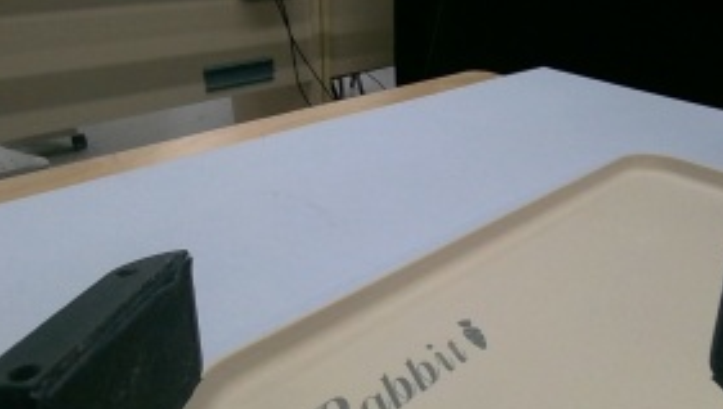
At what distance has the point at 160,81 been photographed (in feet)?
4.528

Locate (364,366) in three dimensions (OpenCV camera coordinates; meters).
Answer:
(0.001, 0.066, 0.223)

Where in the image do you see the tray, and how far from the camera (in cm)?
(621,317), 25.0 cm

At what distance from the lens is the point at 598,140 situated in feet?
1.518

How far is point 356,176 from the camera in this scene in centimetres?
39.7

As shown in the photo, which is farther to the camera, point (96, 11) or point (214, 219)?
point (96, 11)

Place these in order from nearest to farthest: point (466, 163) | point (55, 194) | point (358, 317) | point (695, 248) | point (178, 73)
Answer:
point (358, 317) < point (695, 248) < point (55, 194) < point (466, 163) < point (178, 73)

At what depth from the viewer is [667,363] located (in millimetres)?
222

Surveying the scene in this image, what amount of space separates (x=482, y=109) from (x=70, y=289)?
15.32 inches

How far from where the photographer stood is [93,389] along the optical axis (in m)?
0.066

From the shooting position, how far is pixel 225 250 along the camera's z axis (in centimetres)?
30.8

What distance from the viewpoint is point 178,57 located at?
1386 millimetres

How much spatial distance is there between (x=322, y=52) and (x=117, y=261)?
139.9cm

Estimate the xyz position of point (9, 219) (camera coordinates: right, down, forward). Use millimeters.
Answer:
(-206, 10, 338)

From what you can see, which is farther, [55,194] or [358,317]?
[55,194]

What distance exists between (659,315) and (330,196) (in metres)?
0.205

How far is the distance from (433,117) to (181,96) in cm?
106.3

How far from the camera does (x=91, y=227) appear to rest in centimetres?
33.0
